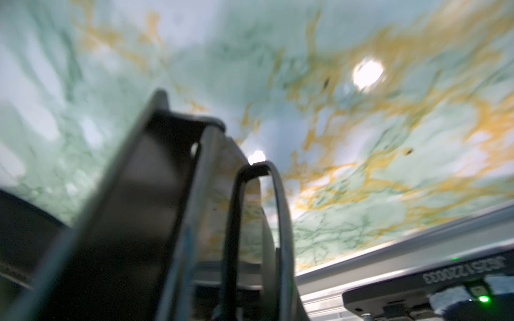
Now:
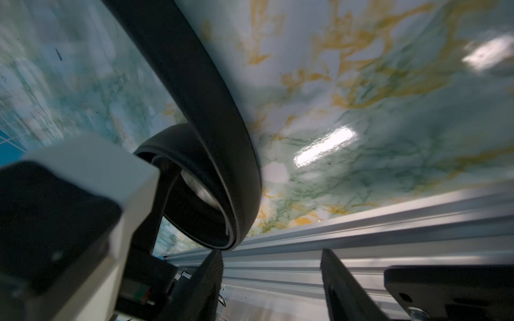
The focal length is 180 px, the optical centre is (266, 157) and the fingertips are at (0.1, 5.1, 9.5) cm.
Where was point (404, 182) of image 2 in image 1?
[349, 244]
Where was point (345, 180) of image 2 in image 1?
[309, 248]
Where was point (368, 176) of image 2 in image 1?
[325, 244]
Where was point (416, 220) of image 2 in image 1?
[356, 262]
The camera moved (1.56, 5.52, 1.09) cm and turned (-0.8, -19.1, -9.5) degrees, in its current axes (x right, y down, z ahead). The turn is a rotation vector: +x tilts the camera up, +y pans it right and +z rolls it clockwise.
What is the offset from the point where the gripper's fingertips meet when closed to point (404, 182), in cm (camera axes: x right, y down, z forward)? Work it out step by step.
Match in image 1: (349, 244)
Lens distortion: small
Corrected for the turn = (349, 244) rotated by (0.8, 19.1, 9.5) degrees = (416, 282)
Parallax in y = 282 - 182 = 100 px
Pixels from centre = 282 - 157 = 125 px
Depth = (focal length * move down - pixels from centre * move ahead) / parallax = (180 * 5.52 - 125 * 1.09) / 100 = (993.6 - 136.25) / 100 = 857.35 / 100 = 8.6 cm
Right of the camera = (x - centre x) * depth / focal length = (404 - 266) * 8.6 / 180 = 6.6 cm
Down from the camera = (y - centre y) * depth / focal length = (182 - 157) * 8.6 / 180 = 1.2 cm
Offset = (right, down, depth) - fingertips = (6.6, 1.2, 8.6) - (0.1, 5.1, 9.5) = (6.5, -3.9, -0.9) cm
If I closed now, would that point be between the fingertips? no
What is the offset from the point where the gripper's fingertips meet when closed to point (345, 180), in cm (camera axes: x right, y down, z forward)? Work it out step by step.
Match in image 1: (309, 248)
Lens distortion: small
Corrected for the turn = (309, 248) rotated by (0.8, 19.1, 9.5) degrees = (361, 269)
Parallax in y = 269 - 180 = 89 px
Pixels from centre = 269 - 157 = 112 px
Depth = (focal length * move down - pixels from centre * move ahead) / parallax = (180 * 5.52 - 112 * 1.09) / 89 = (993.6 - 122.08) / 89 = 871.52 / 89 = 9.8 cm
Right of the camera = (x - centre x) * depth / focal length = (345 - 266) * 9.8 / 180 = 4.3 cm
Down from the camera = (y - centre y) * depth / focal length = (180 - 157) * 9.8 / 180 = 1.3 cm
Offset = (right, down, depth) - fingertips = (4.3, 1.3, 9.8) - (0.1, 5.1, 9.5) = (4.2, -3.8, 0.3) cm
If I closed now, would that point be between the fingertips? no
